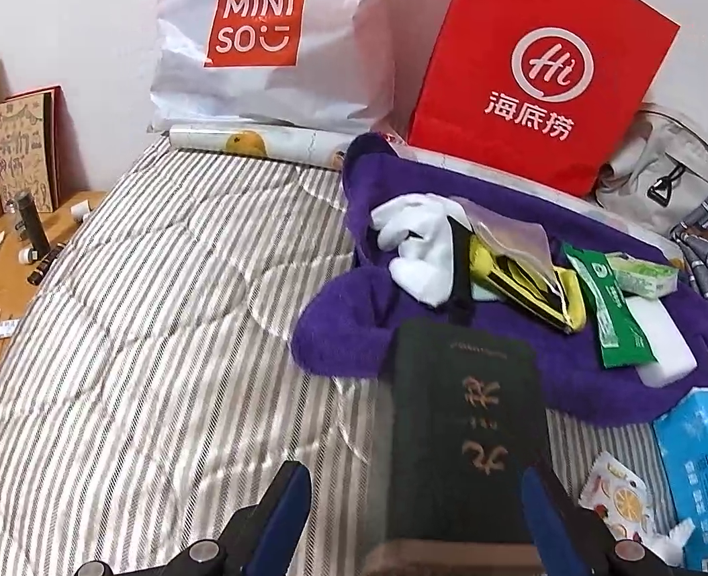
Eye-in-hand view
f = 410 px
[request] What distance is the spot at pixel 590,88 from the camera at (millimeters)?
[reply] about 348 mm
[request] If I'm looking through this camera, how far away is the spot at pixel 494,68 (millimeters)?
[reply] about 361 mm
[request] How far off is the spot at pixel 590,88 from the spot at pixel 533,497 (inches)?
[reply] about 16.6 in
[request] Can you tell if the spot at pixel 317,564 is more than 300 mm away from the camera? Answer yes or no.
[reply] no
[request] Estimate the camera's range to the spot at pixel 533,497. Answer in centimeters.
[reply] about 9.2 cm
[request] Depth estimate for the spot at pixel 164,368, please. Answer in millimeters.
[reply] about 232 mm
